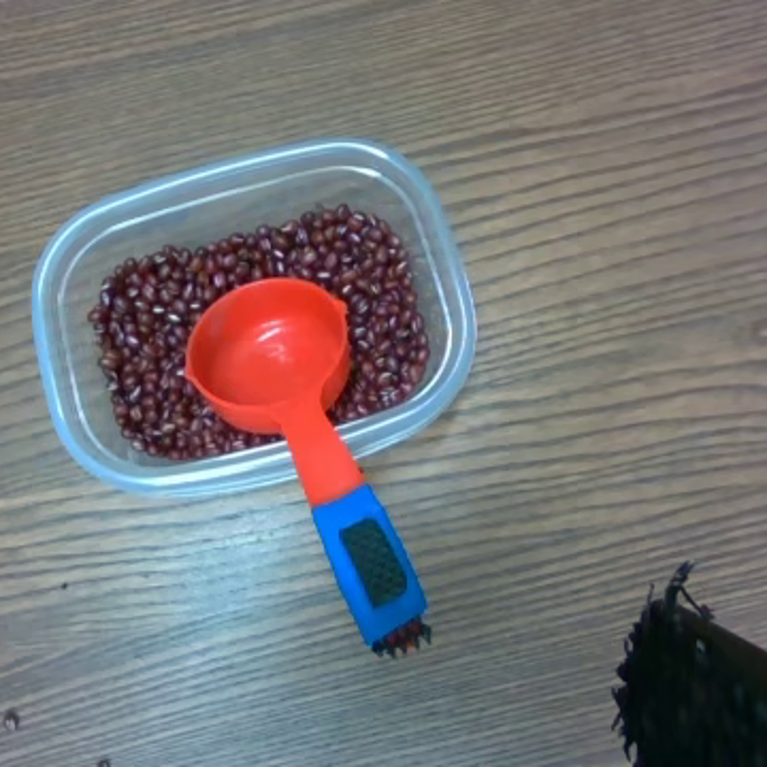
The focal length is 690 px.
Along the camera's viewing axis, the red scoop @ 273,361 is 291mm out.
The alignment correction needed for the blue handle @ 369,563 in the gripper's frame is 21mm right and 65mm down.
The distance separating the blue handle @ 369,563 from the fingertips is 117mm.
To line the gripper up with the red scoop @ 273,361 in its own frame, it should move 12mm left and 42mm down.
